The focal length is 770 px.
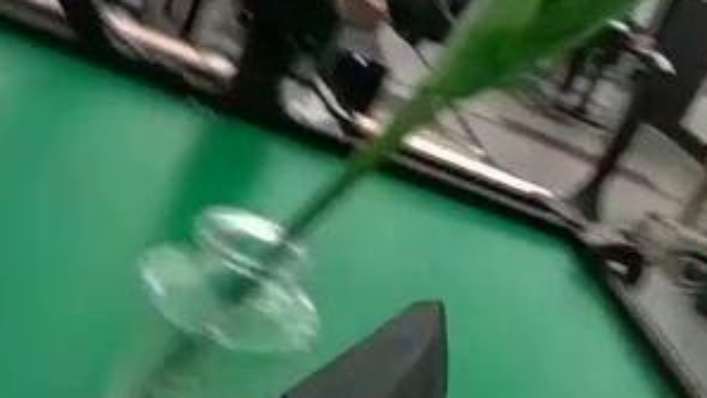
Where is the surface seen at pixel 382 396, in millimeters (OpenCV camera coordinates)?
(3, 19, 76)

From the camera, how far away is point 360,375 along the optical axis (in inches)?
3.18

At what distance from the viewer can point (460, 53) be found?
28.6cm

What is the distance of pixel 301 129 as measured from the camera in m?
0.730

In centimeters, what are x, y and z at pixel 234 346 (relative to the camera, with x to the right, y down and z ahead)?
(-4.1, 5.3, 28.9)

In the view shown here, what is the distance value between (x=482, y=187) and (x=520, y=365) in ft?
0.996

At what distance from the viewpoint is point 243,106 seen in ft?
2.391

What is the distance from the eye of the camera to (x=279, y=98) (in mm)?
746

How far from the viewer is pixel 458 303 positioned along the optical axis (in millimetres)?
557

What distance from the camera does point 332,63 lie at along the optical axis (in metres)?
0.756

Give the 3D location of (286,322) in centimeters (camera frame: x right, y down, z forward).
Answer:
(-2.3, 4.6, 30.0)

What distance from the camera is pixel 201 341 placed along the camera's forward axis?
291 mm

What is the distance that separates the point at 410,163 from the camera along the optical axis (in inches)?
30.21
